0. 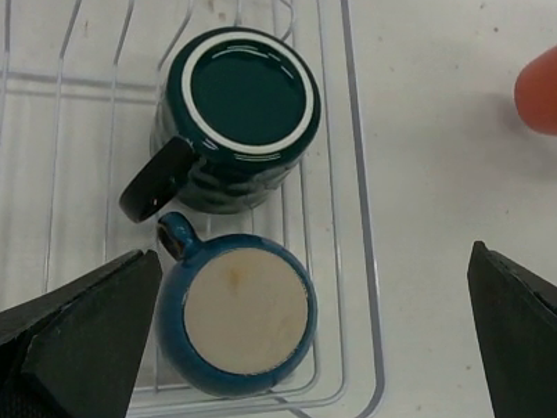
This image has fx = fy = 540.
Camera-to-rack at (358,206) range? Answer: 15.5in.
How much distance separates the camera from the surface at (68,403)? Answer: 4.3in.
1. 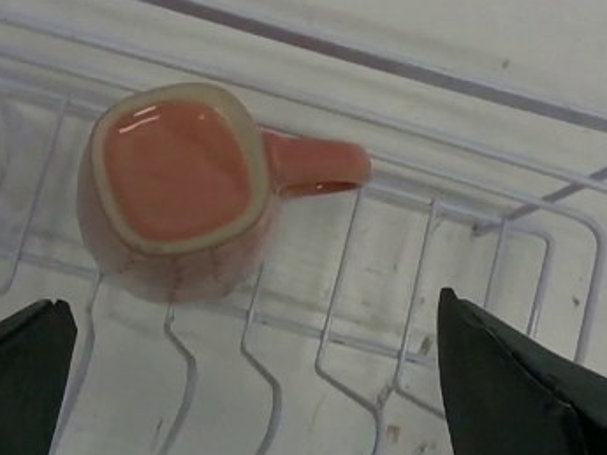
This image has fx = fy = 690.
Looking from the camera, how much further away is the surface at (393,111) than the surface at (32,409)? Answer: 6.7in.
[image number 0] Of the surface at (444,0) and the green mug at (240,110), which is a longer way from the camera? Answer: The surface at (444,0).
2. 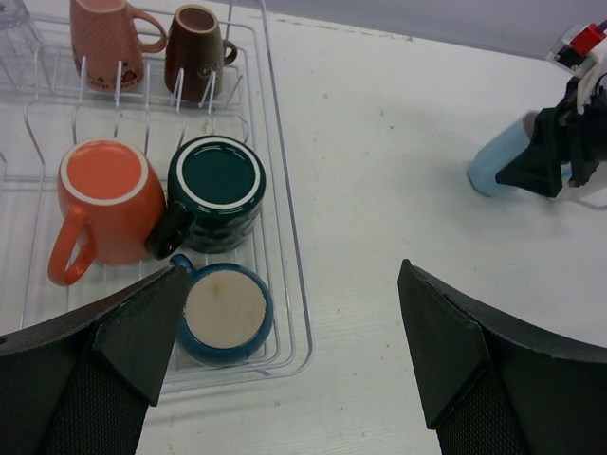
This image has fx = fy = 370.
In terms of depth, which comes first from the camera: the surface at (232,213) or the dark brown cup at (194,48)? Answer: The surface at (232,213).
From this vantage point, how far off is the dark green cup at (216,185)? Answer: 11.9in.
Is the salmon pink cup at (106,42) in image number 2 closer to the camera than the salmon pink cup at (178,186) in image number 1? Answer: No.
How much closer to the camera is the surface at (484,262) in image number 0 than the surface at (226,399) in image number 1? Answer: 5.7in.
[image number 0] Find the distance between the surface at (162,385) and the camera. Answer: 12.9in.
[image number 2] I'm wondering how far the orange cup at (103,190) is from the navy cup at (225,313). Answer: 4.9in.
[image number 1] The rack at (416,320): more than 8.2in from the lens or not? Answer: Yes.
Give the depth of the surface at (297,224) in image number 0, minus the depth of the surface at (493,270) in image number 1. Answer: 3.3in.
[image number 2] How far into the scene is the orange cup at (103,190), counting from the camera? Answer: 10.0in.
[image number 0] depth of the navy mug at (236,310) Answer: 10.5in.
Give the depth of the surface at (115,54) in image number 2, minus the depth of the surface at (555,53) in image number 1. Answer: 2.3in.
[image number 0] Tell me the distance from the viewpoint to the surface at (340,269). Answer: 14.7in.
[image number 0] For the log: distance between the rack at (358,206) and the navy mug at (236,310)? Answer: 6.2in.
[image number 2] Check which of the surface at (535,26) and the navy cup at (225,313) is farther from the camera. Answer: The surface at (535,26).
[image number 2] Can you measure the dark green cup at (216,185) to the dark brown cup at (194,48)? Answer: 6.6in.
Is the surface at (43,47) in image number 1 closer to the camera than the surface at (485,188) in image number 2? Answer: Yes.
